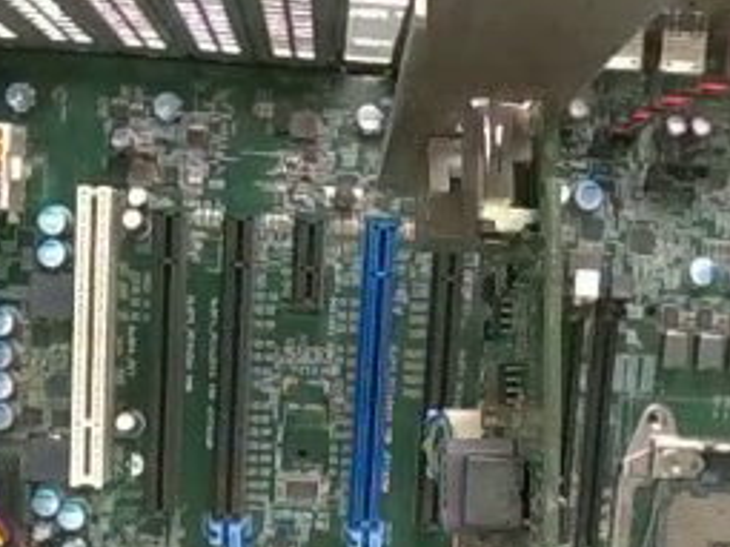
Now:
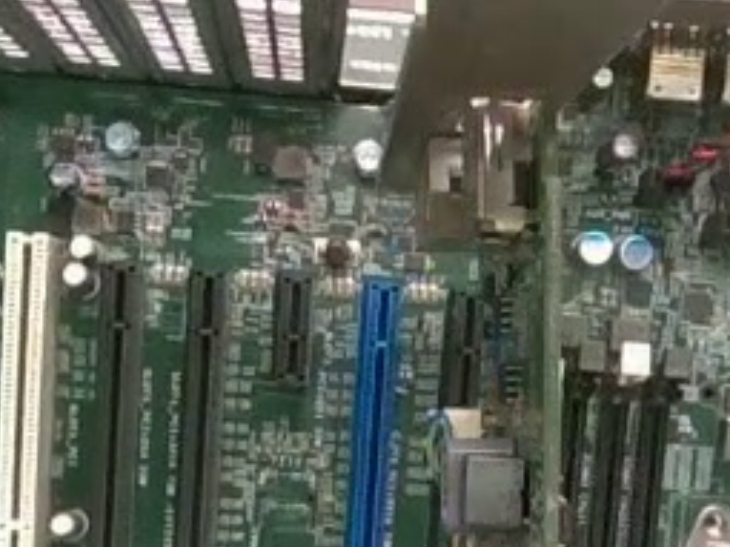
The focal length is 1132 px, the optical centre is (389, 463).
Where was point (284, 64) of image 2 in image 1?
[299, 44]
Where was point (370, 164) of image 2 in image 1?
[370, 126]
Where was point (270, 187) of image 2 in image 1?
[288, 145]
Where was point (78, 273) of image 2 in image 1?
[135, 218]
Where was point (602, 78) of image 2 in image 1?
hidden
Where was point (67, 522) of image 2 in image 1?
[128, 421]
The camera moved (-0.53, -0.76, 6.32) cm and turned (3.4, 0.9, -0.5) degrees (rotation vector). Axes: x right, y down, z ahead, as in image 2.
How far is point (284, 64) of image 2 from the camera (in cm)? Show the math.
Match in image 1: (299, 44)
Lens distortion: small
With the camera's turn undone = (299, 44) rotated by (-3.4, -0.9, 0.5) degrees = (286, 117)
Parallax in y = 117 - 64 = 53 px
Pixels from centre = 117 - 463 = -346 px
Depth = (focal length * move down - pixels from centre * move ahead) / parallax = (1132 * (-0.76) - (-346) * 6.32) / 53 = (-860.32 - (-2186.72)) / 53 = 1326.4 / 53 = 25.0 cm
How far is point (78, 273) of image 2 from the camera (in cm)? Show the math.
Match in image 1: (135, 218)
Lens distortion: small
With the camera's turn undone = (135, 218) rotated by (-3.4, -0.9, 0.5) degrees = (121, 284)
Parallax in x = 121 - 78 = 43 px
Pixels from centre = 121 - 389 = -268 px
Depth = (focal length * move right - pixels from centre * move ahead) / parallax = (1132 * (-0.53) - (-268) * 6.32) / 43 = (-599.96 - (-1693.76)) / 43 = 1093.8 / 43 = 25.4 cm
